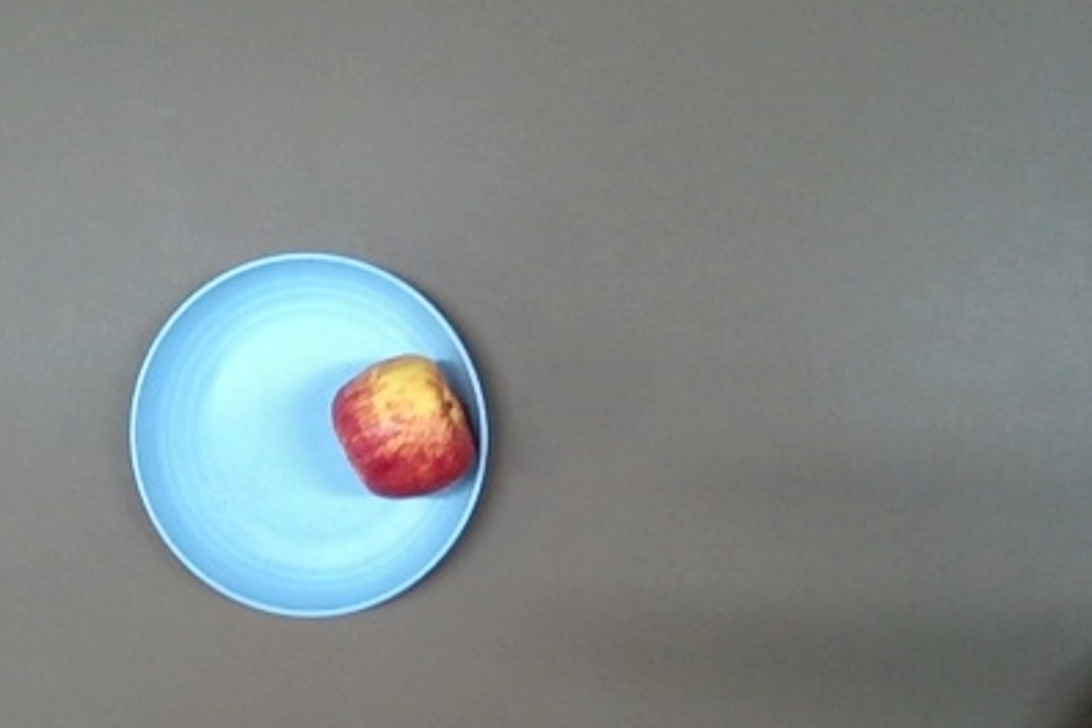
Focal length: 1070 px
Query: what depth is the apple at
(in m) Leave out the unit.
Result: 0.530
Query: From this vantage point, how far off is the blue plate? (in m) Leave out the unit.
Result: 0.613
